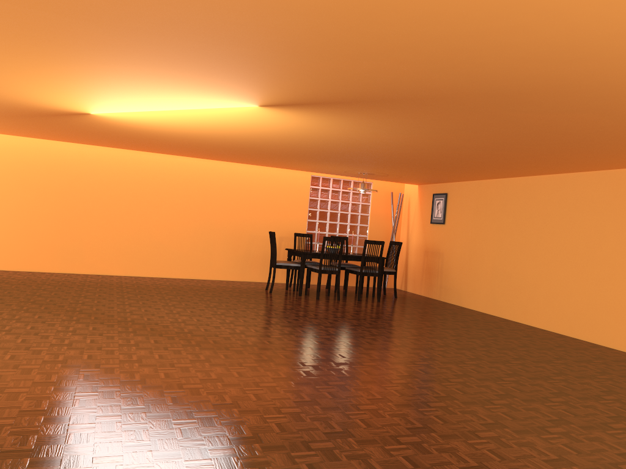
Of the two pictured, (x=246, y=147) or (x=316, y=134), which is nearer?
(x=316, y=134)

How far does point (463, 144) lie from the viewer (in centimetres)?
459

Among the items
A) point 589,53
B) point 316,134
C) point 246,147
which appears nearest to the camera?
point 589,53

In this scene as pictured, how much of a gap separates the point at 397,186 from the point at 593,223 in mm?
3882

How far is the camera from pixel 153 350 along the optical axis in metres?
3.61

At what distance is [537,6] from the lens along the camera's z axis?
5.99 feet

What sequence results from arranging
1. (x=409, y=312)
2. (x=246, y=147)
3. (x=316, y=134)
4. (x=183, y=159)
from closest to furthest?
(x=316, y=134) → (x=246, y=147) → (x=409, y=312) → (x=183, y=159)

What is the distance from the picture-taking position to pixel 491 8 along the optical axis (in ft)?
6.14

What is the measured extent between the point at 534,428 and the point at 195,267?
5940mm

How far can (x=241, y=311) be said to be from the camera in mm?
5434

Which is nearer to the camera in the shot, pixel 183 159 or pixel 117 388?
pixel 117 388

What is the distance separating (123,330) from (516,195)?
473 centimetres

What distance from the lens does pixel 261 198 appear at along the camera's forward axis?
26.9ft

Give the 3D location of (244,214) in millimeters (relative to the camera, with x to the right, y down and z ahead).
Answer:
(-1032, -298, 8132)

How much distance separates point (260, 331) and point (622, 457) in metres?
2.78

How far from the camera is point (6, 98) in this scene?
14.0 ft

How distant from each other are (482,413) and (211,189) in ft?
19.2

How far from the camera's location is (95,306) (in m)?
5.05

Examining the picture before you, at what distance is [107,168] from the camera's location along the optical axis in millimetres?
7441

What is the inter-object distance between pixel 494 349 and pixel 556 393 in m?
1.22

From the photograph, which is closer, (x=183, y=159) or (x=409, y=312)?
(x=409, y=312)

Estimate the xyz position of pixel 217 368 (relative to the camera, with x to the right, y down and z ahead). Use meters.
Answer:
(-0.58, 0.82, 3.30)

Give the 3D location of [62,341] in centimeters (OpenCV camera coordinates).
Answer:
(-168, 72, 364)
